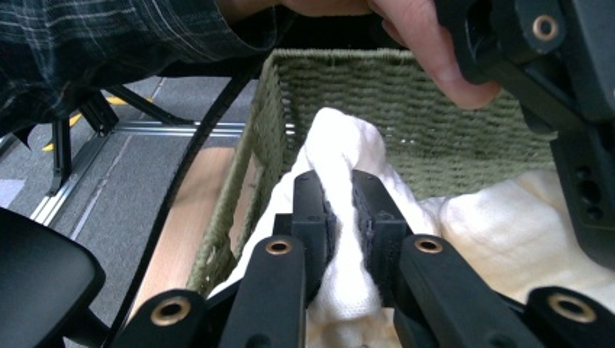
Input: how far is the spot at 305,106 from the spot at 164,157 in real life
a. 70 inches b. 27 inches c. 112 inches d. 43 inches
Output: d.
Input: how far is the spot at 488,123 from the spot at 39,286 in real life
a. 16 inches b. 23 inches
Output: a.
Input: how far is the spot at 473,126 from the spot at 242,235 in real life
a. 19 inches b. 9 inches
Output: b.
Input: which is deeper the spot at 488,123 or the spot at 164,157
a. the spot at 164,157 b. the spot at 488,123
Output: a.
